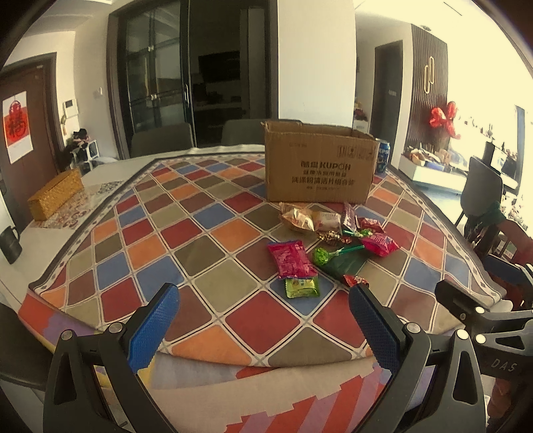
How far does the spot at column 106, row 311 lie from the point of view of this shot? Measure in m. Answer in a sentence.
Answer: The estimated depth of the spot at column 106, row 311 from the camera is 0.215m.
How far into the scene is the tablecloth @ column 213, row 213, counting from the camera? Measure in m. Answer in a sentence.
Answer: Relative to the camera, the tablecloth @ column 213, row 213 sits at a depth of 0.406m.
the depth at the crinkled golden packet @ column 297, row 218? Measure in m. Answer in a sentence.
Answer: The picture puts the crinkled golden packet @ column 297, row 218 at a depth of 0.334m.
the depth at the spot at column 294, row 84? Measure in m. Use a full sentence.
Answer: The distance from the camera to the spot at column 294, row 84 comes out to 1.227m.
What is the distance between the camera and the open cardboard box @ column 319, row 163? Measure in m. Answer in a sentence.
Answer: The open cardboard box @ column 319, row 163 has a depth from the camera of 0.371m.
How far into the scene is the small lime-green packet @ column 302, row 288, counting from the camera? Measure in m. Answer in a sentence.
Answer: The camera sees the small lime-green packet @ column 302, row 288 at a depth of 0.245m.
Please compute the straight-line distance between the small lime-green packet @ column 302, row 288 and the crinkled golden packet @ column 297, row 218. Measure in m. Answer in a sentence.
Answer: Going straight from the small lime-green packet @ column 302, row 288 to the crinkled golden packet @ column 297, row 218 covers 0.127m.
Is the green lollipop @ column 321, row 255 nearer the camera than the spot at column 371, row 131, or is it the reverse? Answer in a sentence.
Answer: In the depth comparison of the green lollipop @ column 321, row 255 and the spot at column 371, row 131, the closer one is the green lollipop @ column 321, row 255.
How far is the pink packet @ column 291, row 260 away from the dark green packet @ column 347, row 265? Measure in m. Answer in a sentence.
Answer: The segment joining the pink packet @ column 291, row 260 and the dark green packet @ column 347, row 265 has a length of 0.082m.
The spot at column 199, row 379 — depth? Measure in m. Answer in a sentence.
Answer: The scene depth at the spot at column 199, row 379 is 0.160m.
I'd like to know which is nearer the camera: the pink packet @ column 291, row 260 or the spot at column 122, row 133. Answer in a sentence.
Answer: Of the pink packet @ column 291, row 260 and the spot at column 122, row 133, the camera is closer to the pink packet @ column 291, row 260.
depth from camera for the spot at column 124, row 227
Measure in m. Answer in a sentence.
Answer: The spot at column 124, row 227 appears at a camera distance of 0.373m.
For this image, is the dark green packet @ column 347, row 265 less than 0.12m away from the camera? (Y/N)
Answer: N
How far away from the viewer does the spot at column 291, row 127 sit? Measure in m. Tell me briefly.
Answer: The depth of the spot at column 291, row 127 is 0.458m.
